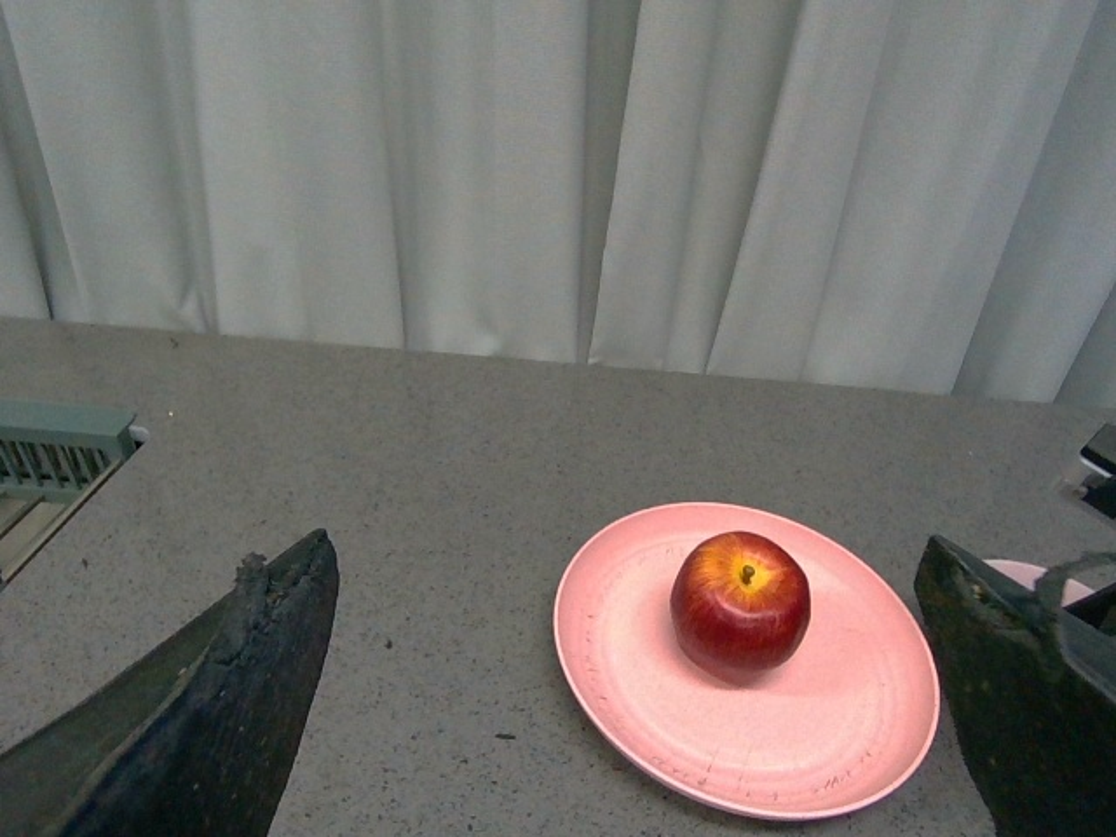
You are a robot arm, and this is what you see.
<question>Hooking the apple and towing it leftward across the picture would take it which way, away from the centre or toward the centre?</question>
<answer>toward the centre</answer>
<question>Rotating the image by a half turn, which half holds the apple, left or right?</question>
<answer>left</answer>
